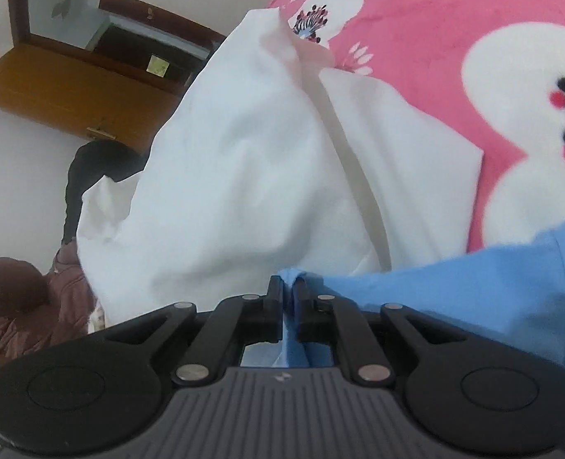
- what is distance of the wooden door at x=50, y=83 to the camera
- 142.7 centimetres
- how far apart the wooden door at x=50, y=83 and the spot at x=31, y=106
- 21.0 centimetres
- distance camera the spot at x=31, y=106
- 134.3 centimetres
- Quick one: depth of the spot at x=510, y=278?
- 10.0 centimetres
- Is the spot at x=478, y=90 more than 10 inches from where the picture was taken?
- no
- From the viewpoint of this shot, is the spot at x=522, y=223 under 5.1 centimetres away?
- no
